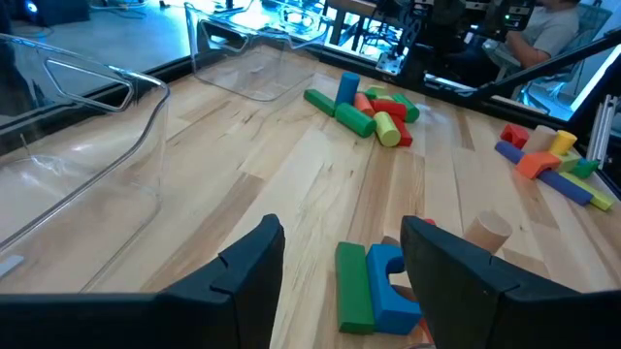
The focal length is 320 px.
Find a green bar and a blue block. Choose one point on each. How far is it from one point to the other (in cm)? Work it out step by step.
Green bar: at (354, 306), depth ~ 23.0 cm
Blue block: at (398, 315), depth ~ 22.0 cm
Gap in the image plane ~ 2.9 cm
Depth gap = 23.0 - 22.0 = 1.0 cm
Total distance = sqrt(gap in the image plane**2 + depth gap**2) = sqrt(2.9**2 + 1.0**2) = 3.1 cm
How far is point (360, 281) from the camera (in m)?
0.247
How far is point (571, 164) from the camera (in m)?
0.516
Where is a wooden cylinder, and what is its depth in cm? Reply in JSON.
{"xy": [488, 232], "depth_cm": 26.3}
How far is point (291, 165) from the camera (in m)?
0.380
